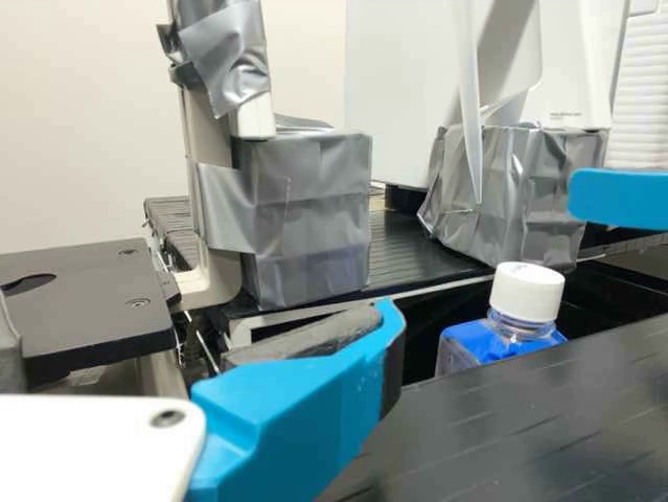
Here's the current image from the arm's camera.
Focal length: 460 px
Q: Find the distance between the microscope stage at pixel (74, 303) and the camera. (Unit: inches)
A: 10.1 inches.
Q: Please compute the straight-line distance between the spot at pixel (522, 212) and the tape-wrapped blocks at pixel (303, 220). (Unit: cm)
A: 18.0 centimetres.
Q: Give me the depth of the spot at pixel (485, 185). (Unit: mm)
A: 377 millimetres.
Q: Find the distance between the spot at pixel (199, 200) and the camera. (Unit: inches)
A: 11.4 inches.
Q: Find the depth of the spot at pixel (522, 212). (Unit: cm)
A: 36.2 centimetres.
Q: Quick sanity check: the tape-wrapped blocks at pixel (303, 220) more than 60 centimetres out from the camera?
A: Nope.
